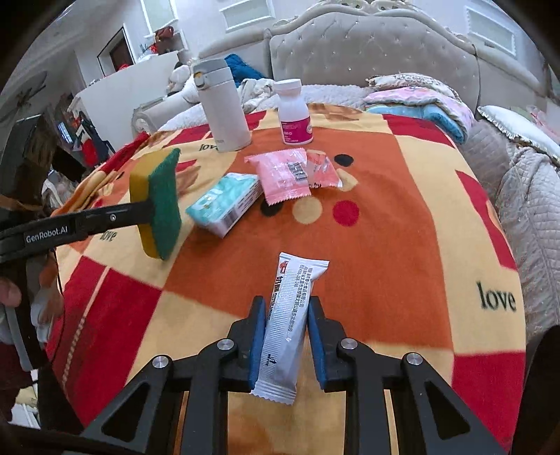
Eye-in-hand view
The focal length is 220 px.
Range to the matt cream metal flask at pixel x=224, y=105?
279 mm.
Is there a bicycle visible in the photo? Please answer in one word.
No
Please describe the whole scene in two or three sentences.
A table with a red, orange and yellow patterned covering holds a light-coloured flask, a white bottle with a pink label, pink packets, a blue-and-white packet and a white sachet. A second black device enters from the left beside a yellow-and-green sponge, while a black gripper extends from the bottom edge. Behind the table are grey upholstered furniture, folded fabrics and pillows.
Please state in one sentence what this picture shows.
The picture shows a tabletop with a colourful patterned covering, on which several small household items are placed, with the dark jaws of a gripper reaching towards a white packet.
